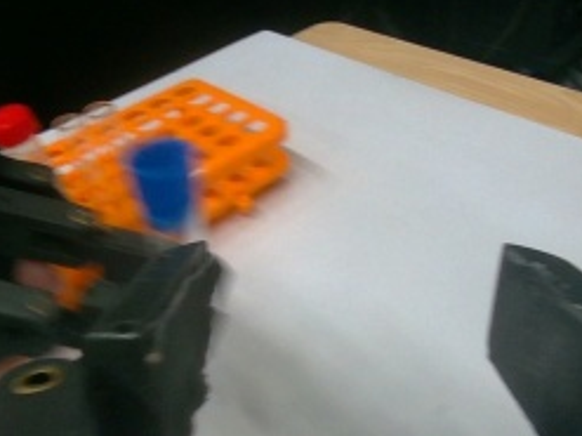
How long is the blue cap at (161, 159) from one end to the other? Answer in a sentence. It comes to about 2.1 centimetres.
For my lab report, what is the width of the blue cap at (161, 159)? Tell me briefly. About 1.2 centimetres, judging by the image.
What's the spatial distance between the red cap at (12, 123) and the blue cap at (161, 159)? Tell me briefly. About 16.0 centimetres.
Which is at less depth: the blue cap at (161, 159) or the red cap at (12, 123)? Tell me briefly. the blue cap
